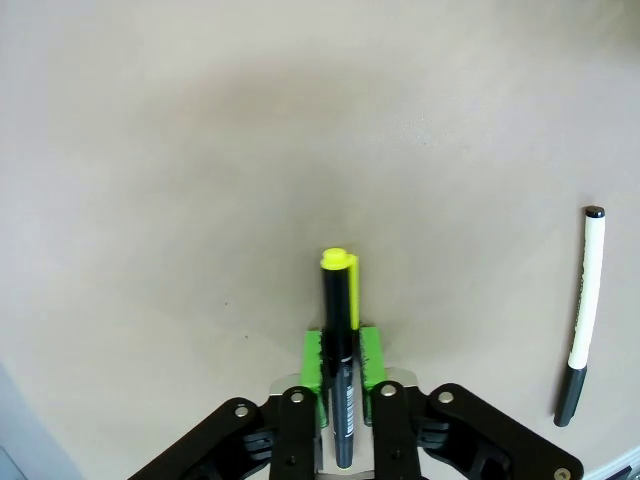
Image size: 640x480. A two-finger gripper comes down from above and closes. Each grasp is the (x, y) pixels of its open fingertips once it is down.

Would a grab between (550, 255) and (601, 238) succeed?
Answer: No

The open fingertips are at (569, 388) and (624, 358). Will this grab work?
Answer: No

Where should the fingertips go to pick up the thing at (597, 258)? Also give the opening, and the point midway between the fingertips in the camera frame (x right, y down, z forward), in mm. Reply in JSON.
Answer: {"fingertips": [[539, 382], [599, 370]], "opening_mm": 49, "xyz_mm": [147, 78, 163]}

